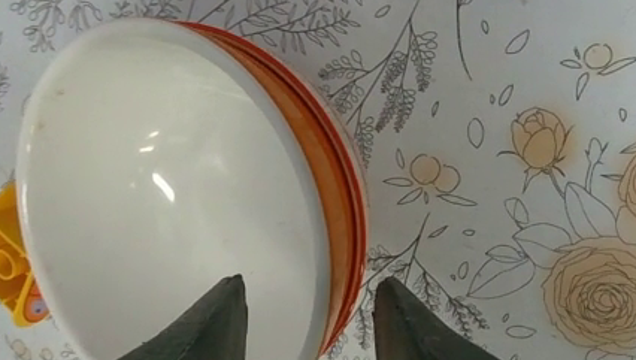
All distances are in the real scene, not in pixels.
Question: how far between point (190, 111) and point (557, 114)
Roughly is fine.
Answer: 12 cm

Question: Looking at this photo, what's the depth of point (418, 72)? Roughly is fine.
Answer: 22 cm

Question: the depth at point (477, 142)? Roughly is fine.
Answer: 21 cm

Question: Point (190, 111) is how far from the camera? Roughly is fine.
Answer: 22 cm

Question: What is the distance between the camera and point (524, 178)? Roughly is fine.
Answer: 21 cm

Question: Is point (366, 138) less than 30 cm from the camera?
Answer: Yes

